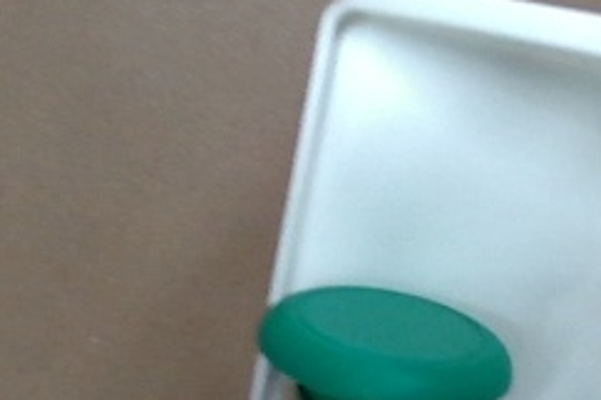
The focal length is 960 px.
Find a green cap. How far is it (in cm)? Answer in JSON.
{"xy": [383, 363], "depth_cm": 14.9}
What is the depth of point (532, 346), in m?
0.182
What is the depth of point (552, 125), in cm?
16.9
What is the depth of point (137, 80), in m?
0.231
